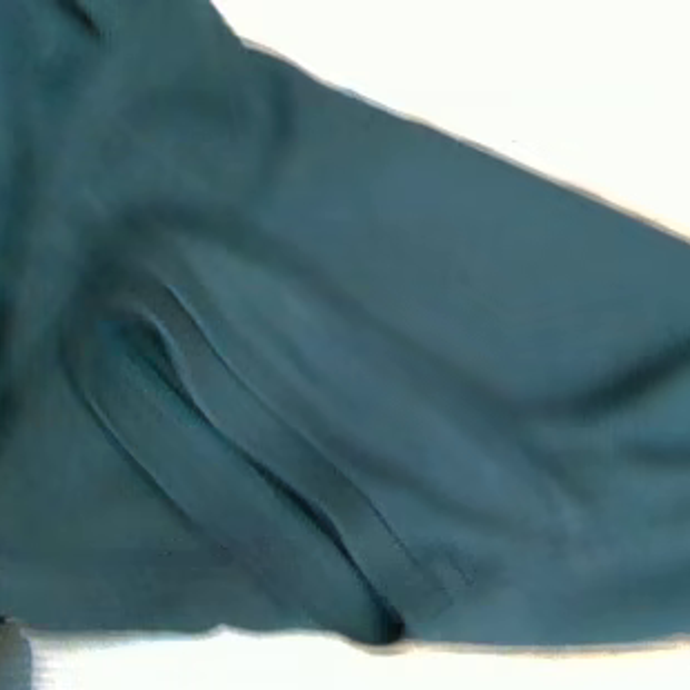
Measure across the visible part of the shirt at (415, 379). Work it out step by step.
True size: about 18.4 cm
Edge pixels: (406, 639), (425, 127)
Size in pixels = sqrt((425 - 406)^2 + (639 - 127)^2) = 512 px
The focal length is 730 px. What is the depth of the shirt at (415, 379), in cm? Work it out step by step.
Depth = focal length * true size / size in pixels = 730 * 18.4 / 512 = 26.2 cm
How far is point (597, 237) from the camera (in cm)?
28.3
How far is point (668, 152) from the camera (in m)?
0.292
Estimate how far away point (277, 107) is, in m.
0.237
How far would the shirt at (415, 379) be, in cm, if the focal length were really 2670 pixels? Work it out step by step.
Depth = focal length * true size / size in pixels = 2670 * 18.4 / 512 = 96.0 cm
